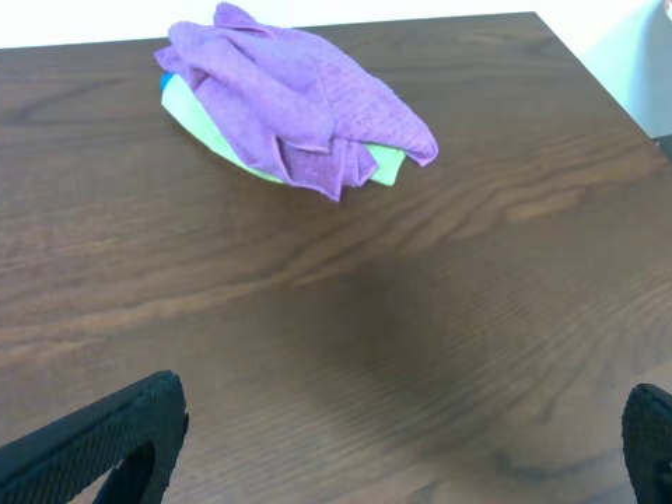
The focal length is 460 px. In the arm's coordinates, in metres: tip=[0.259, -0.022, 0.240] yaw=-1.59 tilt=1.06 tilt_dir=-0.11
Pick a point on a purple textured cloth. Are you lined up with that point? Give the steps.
Purple textured cloth: at (291, 98)
Where the gripper would land if lowered straight down: below the image
Offset right in the image ~ -0.070 m
Offset up in the image ~ 0.288 m
Image right, in the arm's axes = (cos(yaw), sin(yaw)) = (cos(-1.59), sin(-1.59)) = (-0.019, -1.000)
Image up, in the arm's axes = (-sin(yaw), cos(yaw)) = (1.000, -0.019)
Move = offset right * image right + offset up * image up = -0.070 * (-0.019, -1.000) + 0.288 * (1.000, -0.019) = (0.289, 0.065) m
New position = tip + move = (0.259, -0.022) + (0.289, 0.065) = (0.548, 0.043) m
Length of the move = sqrt(0.289**2 + 0.065**2) = 0.296 m
Lined up (within 0.02 m)? 0.296 >= 0.02, so no
